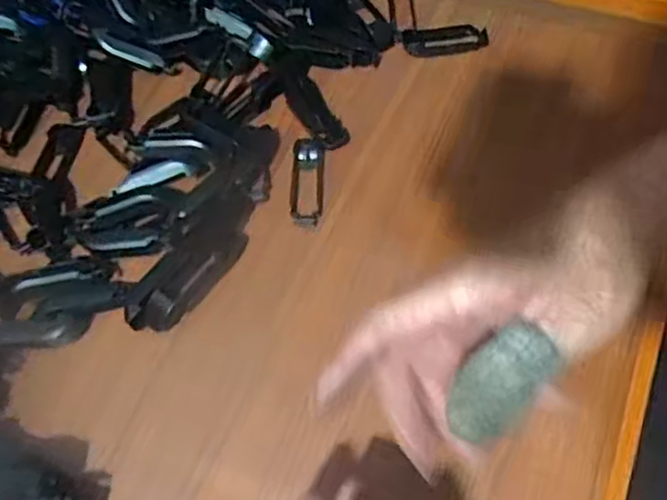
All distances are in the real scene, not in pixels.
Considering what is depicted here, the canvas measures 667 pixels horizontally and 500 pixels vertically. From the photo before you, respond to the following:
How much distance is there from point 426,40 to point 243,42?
122 millimetres

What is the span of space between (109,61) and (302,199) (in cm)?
17.0

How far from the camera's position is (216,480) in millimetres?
318

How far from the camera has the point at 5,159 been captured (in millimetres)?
420

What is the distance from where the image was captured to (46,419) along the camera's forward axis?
1.108ft

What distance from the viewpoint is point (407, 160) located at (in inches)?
16.03

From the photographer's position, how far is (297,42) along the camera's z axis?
425mm

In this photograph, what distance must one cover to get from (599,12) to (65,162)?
0.37m

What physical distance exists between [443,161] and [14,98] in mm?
284

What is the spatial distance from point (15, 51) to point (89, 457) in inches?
10.65

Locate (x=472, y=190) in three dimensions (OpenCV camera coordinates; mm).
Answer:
(86, -37, 404)

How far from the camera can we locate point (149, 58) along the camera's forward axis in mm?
426

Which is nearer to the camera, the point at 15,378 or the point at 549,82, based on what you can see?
the point at 15,378

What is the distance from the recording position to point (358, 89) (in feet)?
1.40

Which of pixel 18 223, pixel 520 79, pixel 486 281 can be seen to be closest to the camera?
pixel 486 281

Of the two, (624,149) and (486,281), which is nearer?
(486,281)

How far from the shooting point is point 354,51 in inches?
16.79

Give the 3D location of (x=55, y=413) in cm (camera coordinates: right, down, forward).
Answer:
(-14.4, 8.5, 33.9)

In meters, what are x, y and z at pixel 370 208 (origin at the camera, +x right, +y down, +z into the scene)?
(0.022, -0.025, 0.387)

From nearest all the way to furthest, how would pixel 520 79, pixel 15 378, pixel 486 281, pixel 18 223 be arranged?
pixel 486 281
pixel 15 378
pixel 18 223
pixel 520 79

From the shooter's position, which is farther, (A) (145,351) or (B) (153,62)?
(B) (153,62)

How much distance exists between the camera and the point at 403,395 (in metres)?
0.27

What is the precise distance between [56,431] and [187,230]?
0.12 m
